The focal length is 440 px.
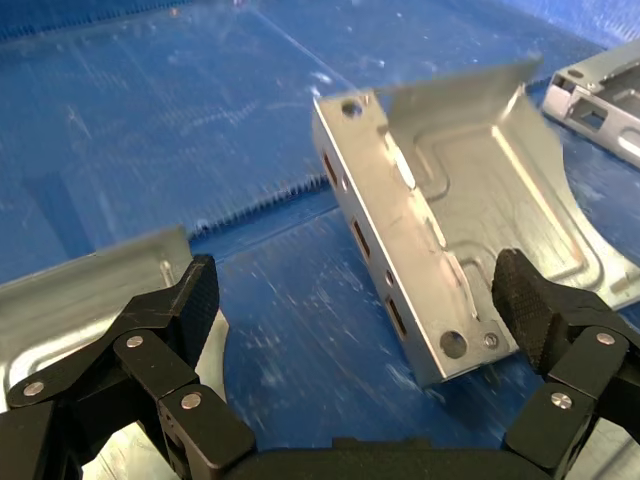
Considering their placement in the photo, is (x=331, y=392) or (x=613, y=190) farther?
(x=613, y=190)

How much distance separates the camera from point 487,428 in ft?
0.481

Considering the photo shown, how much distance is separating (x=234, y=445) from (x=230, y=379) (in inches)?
3.51

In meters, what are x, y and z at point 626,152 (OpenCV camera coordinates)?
(0.165, -0.047, 0.229)

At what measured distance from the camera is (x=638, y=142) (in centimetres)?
22.2

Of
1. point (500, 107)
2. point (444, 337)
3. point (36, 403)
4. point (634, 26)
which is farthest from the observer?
point (634, 26)

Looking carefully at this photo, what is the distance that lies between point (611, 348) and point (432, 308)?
0.055 metres

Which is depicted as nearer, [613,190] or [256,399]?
[256,399]

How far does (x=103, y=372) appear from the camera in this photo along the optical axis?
103 millimetres

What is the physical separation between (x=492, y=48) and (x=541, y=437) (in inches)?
12.31

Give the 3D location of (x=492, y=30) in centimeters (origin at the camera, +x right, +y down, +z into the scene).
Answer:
(13.4, -16.3, 33.5)

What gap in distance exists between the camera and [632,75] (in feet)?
0.848

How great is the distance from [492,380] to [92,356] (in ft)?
0.431

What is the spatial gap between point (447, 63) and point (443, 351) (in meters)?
0.233

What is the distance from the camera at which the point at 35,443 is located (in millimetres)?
77

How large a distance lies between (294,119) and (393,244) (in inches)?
5.26

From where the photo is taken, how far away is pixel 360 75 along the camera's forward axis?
0.291m

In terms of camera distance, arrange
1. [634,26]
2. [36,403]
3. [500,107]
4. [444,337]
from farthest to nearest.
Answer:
[634,26] → [500,107] → [444,337] → [36,403]

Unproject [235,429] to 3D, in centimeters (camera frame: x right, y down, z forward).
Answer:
(-1.5, 3.4, 7.7)

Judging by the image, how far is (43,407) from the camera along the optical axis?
8.6 centimetres

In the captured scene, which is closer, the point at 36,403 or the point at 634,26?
the point at 36,403

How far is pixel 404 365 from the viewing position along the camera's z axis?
0.531 ft

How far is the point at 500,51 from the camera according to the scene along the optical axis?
12.34 inches
